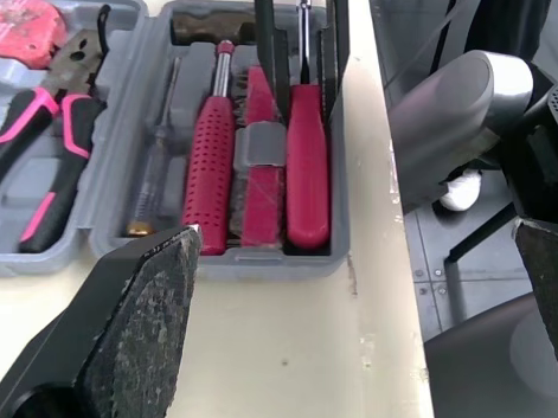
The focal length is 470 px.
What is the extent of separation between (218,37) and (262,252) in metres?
0.16

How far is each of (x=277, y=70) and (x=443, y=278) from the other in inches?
31.68

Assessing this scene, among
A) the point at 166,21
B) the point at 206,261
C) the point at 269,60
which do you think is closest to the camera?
the point at 206,261

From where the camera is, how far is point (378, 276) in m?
0.23

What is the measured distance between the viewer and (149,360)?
0.245 feet

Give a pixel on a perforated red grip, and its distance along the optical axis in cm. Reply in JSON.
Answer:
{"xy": [210, 169], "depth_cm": 23.9}

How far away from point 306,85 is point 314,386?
161 mm

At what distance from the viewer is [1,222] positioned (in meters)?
0.23

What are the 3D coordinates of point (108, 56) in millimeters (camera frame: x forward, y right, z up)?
(288, -103, 93)

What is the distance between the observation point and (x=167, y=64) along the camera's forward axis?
11.43 inches

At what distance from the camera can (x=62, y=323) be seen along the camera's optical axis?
0.07m

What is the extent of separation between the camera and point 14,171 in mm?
242

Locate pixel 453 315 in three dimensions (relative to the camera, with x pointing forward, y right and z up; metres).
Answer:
(0.914, 0.348, -0.213)

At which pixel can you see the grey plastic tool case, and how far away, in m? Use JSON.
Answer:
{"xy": [341, 211], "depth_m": 0.228}

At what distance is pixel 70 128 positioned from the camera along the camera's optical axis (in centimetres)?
25.4

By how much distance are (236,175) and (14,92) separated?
0.468ft

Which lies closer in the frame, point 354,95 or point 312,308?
point 312,308

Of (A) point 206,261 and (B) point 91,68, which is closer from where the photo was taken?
(A) point 206,261

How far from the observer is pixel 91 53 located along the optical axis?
28.7cm
